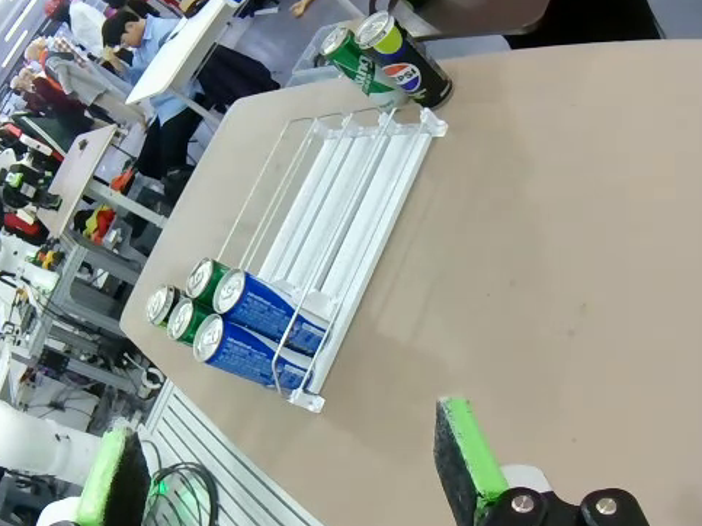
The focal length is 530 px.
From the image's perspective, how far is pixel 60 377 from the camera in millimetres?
2793

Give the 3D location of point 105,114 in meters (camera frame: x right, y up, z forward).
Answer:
(-2.126, 1.319, 4.150)

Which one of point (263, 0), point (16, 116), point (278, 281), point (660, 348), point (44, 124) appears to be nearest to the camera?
point (660, 348)

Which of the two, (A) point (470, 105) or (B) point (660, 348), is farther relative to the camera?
(A) point (470, 105)

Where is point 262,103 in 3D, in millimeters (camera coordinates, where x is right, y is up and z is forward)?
(-184, 336, 1071)

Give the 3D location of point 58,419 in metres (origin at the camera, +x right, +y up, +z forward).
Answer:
(-1.934, -1.028, 3.029)

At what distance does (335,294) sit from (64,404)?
3200mm

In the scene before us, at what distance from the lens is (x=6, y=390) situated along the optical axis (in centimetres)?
208.3

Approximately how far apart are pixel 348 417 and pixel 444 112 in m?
0.392

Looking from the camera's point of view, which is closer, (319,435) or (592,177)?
(592,177)

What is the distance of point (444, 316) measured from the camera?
0.516 meters

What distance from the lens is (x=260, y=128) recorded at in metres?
1.012

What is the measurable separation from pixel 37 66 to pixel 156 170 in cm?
209.9

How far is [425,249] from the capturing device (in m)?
0.573

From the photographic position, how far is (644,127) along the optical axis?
0.443 m

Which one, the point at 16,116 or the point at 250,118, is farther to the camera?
the point at 16,116

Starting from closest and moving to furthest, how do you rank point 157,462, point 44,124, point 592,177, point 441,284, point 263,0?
point 592,177 → point 441,284 → point 157,462 → point 44,124 → point 263,0

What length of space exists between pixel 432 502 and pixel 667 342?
0.241 m

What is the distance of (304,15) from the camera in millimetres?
3464

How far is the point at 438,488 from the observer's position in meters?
0.432

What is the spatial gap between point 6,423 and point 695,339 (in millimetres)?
986

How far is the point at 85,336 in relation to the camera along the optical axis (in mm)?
2815

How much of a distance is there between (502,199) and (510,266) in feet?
0.265
